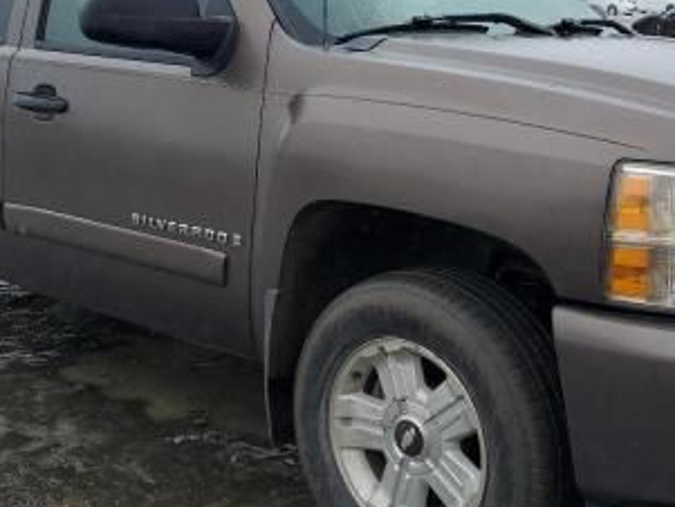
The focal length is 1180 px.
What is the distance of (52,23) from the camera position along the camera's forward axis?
3949 millimetres

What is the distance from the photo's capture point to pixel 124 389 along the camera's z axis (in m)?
4.39

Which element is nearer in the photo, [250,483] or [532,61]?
[532,61]

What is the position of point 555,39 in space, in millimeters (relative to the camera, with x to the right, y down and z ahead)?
(635, -625, 3419)

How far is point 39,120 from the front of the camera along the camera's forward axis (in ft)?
12.6

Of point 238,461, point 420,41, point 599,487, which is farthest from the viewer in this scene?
point 238,461

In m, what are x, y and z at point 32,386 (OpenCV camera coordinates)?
(-1.13, 0.49, 4.40)

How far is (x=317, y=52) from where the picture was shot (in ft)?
10.1

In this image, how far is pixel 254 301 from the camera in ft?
10.5

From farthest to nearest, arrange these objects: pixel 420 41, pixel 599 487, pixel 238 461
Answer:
pixel 238 461, pixel 420 41, pixel 599 487

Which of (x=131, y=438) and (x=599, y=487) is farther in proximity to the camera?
(x=131, y=438)

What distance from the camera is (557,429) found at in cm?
258

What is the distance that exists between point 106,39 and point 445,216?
1108 millimetres

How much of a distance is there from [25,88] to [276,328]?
1.38 meters

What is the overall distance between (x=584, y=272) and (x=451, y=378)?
45 cm

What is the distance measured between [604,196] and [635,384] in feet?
1.29

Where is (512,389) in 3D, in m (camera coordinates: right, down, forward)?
(0.39, 0.30, 2.59)

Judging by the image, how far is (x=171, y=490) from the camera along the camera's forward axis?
3.51 meters

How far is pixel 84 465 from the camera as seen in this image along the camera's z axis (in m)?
3.69

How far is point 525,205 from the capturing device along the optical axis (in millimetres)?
2540

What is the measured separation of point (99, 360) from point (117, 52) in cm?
153

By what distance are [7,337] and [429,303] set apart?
2823mm

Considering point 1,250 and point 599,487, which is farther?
point 1,250
